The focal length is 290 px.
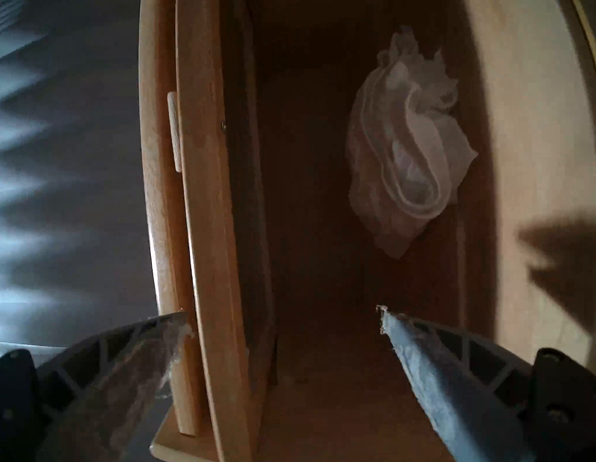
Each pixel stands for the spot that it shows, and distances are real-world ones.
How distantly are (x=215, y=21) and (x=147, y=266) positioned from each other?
0.945 metres

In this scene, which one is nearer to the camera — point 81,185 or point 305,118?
point 305,118

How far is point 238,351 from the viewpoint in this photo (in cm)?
14.0

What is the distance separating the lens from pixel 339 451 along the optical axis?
0.151 m

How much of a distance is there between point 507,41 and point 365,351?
0.903 feet

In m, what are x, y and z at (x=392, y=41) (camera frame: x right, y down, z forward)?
(0.078, -0.157, 0.221)

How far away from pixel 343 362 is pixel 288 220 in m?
0.237

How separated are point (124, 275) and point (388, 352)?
0.950 meters

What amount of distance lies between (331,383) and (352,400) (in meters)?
0.027

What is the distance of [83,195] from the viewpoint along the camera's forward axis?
91.4 centimetres

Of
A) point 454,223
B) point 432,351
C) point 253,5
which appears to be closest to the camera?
point 432,351

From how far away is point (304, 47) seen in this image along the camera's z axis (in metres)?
0.377

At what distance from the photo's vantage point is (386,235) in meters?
0.259

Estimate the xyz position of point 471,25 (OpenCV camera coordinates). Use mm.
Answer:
(109, -129, 154)

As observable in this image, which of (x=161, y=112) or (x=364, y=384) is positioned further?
(x=364, y=384)

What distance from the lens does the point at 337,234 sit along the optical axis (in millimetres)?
443

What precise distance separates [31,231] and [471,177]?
1.350 metres

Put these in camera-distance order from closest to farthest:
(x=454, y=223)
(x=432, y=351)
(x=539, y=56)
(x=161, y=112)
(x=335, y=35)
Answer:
1. (x=432, y=351)
2. (x=539, y=56)
3. (x=161, y=112)
4. (x=454, y=223)
5. (x=335, y=35)

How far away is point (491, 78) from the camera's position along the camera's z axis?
14.8 cm

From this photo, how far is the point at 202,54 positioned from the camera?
0.133m

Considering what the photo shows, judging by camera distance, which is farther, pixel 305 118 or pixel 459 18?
pixel 305 118

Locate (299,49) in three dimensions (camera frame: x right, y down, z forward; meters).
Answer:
(0.003, -0.256, 0.384)

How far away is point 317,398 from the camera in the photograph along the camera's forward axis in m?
0.206
